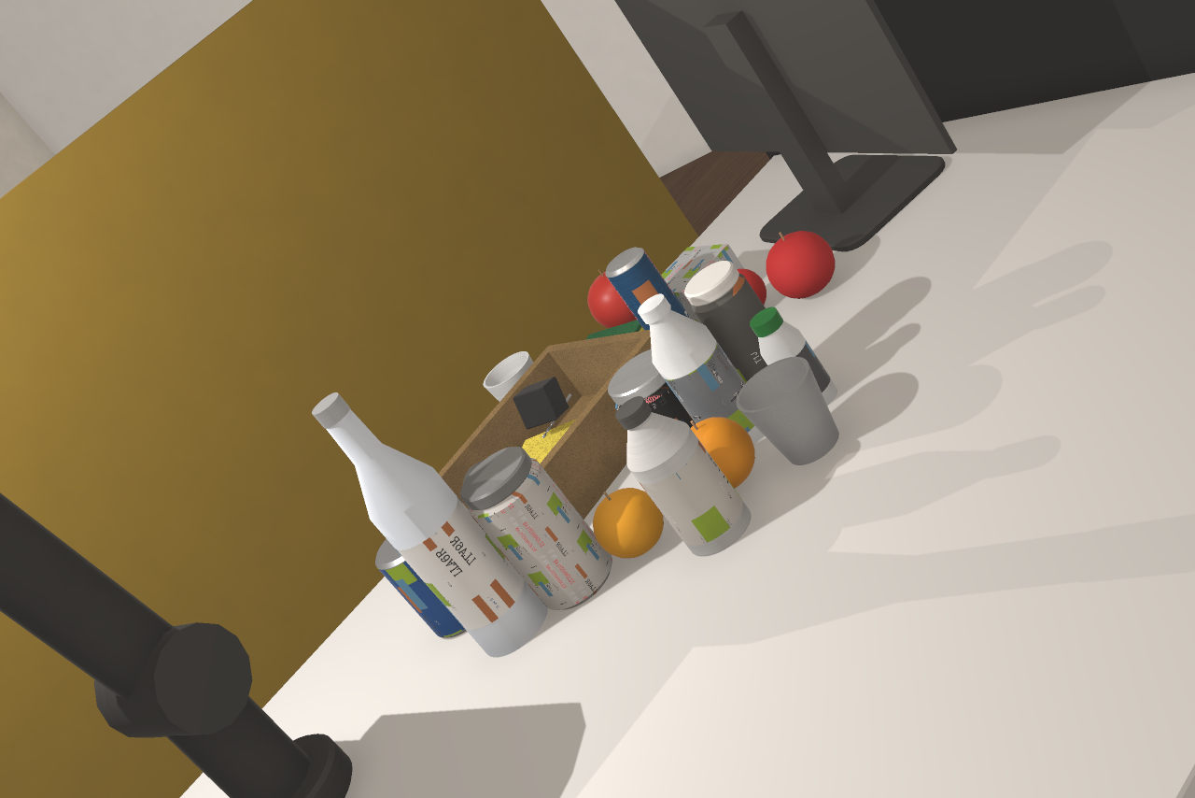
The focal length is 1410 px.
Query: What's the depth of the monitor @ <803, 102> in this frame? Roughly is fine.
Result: Somewhere near 1.6 meters.
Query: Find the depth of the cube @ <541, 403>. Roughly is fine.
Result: That's 1.6 meters.
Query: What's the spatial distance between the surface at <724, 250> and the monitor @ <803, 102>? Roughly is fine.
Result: About 0.2 meters apart.
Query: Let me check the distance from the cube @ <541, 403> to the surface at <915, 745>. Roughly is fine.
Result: I'd say 0.7 meters.
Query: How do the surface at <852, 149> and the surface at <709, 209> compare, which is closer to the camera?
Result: The surface at <852, 149> is closer to the camera.
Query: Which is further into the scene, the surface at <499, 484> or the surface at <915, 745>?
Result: The surface at <499, 484> lies farther out.
